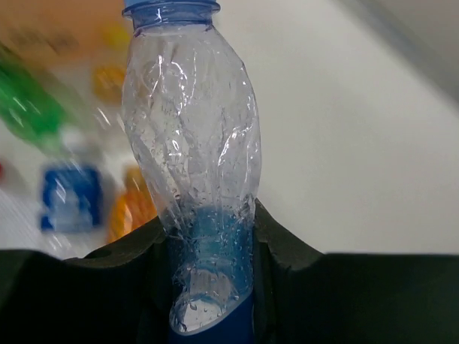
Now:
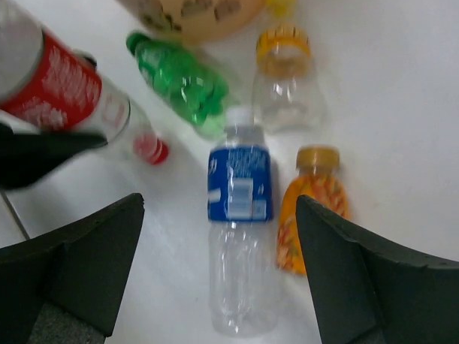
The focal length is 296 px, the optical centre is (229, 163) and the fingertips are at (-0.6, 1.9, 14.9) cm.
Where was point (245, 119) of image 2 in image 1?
[80, 144]
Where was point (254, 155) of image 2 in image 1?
[84, 175]
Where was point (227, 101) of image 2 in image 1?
[63, 125]
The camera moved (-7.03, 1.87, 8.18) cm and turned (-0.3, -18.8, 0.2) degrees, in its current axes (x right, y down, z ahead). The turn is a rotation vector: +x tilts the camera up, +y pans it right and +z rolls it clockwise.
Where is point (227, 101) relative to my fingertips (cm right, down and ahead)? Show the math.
Match in image 1: (63, 125)
Lens distortion: small
Without the rotation = (63, 125) rotated by (0.3, 18.8, -0.2) degrees = (174, 128)
Shift in x = 174 − 227 = -53 px
Pixels from centre = 174 − 229 = -55 px
Depth = (focal length × move right − pixels from centre × move ahead) ÷ shift = (296 × (-7.03) − (-55) × 8.18) ÷ (-53) = (-2080.88 − (-449.9)) ÷ (-53) = -1630.98 ÷ (-53) = 30.8 cm
Right of the camera = (x − centre x) × depth ÷ focal length = (227 − 229) × 30.8 ÷ 296 = -0.2 cm
Down from the camera = (y − centre y) × depth ÷ focal length = (101 − 163) × 30.8 ÷ 296 = -6.5 cm
From the fingertips = (right, down, depth) − fingertips = (-0.2, -6.5, 30.8) − (-0.6, 1.9, 14.9) = (0.4, -8.4, 15.9) cm
If I closed now, would that point be between the fingertips? no
